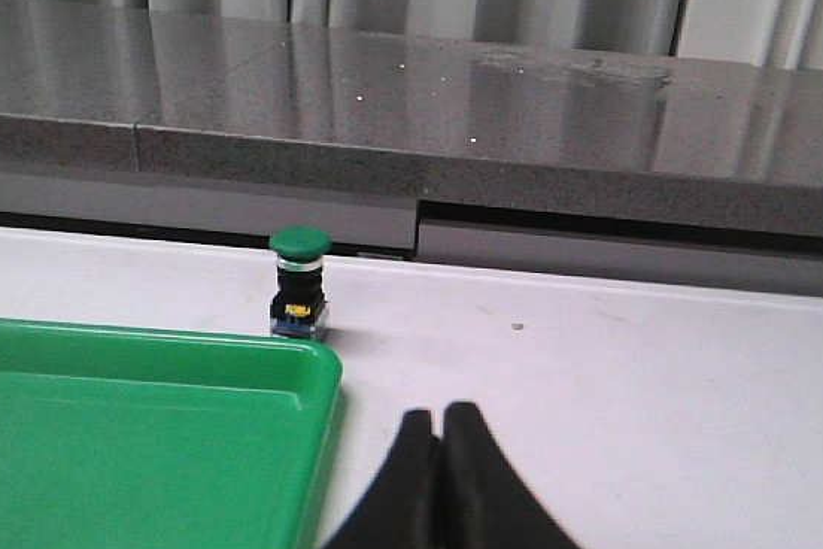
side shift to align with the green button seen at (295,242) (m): left 0.091
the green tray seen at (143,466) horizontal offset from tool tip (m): left 0.155
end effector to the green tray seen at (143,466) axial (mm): 226
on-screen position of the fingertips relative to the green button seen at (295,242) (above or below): below
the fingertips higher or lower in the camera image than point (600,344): lower
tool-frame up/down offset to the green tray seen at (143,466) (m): down 0.163
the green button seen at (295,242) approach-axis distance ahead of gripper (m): 0.343
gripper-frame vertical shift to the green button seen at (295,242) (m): down 0.080
